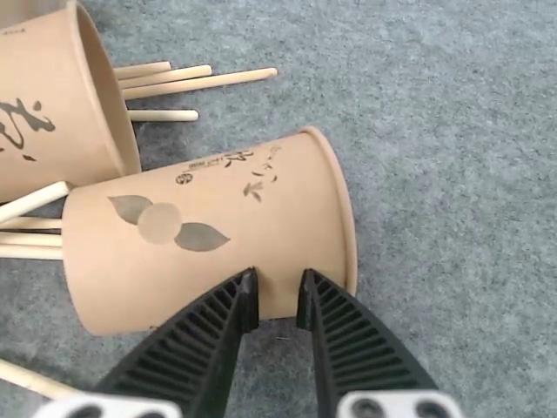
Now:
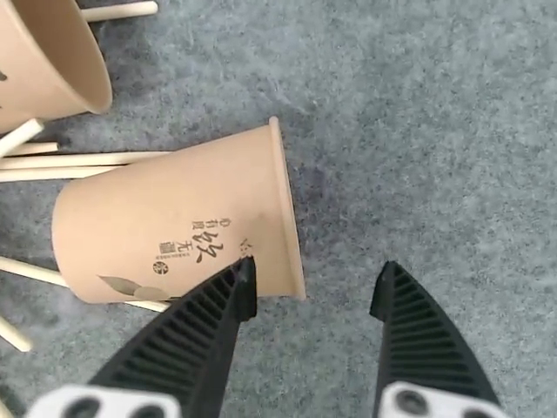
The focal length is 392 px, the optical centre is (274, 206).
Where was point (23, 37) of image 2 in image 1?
[87, 91]
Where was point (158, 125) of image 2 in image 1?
hidden
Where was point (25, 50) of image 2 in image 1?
[85, 105]
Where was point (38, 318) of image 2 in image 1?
out of view
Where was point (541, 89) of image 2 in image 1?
out of view
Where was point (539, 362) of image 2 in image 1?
out of view
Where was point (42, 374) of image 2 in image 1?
out of view
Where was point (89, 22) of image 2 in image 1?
[131, 120]
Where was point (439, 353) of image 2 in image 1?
on the gripper
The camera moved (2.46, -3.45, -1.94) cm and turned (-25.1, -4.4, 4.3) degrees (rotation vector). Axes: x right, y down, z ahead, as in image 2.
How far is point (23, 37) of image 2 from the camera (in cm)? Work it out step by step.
In image 1: (87, 91)
Lens distortion: small
With the camera's turn undone = (87, 91) rotated by (25.1, 4.4, -4.3) degrees = (63, -111)
Disparity in y = -111 - 37 = -148 px
Pixels from centre = -111 - 206 = -317 px
Depth = (focal length * move down - pixels from centre * move ahead) / disparity = (392 * (-3.45) - (-317) * (-1.94)) / (-148) = (-1352.4 - 614.98) / (-148) = -1967.38 / (-148) = 13.3 cm
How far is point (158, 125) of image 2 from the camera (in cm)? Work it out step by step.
In image 1: hidden, so can't triangulate
Estimated depth ~ 19.4 cm
